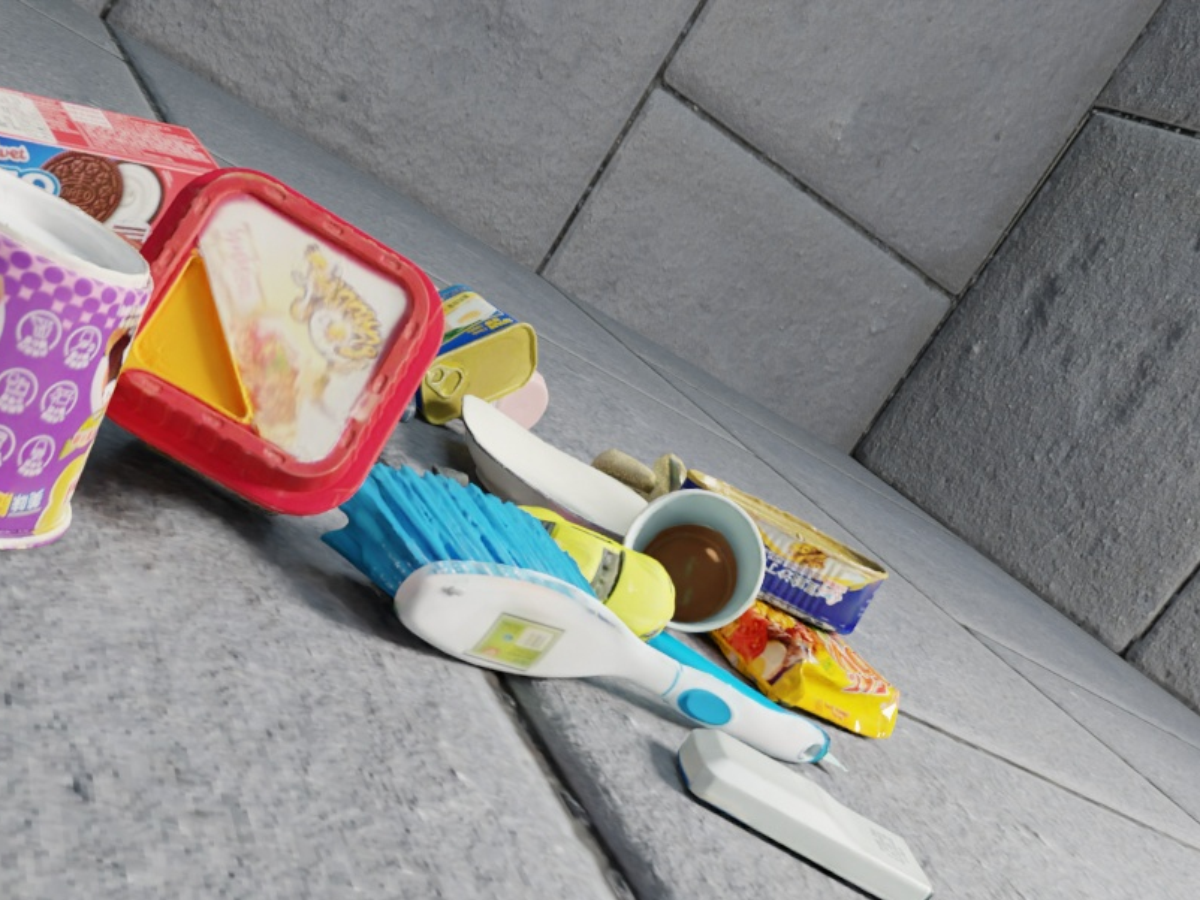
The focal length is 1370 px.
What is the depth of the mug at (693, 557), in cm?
80.3
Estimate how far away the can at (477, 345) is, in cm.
101.5
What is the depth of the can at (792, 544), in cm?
90.0
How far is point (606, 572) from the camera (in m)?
0.70
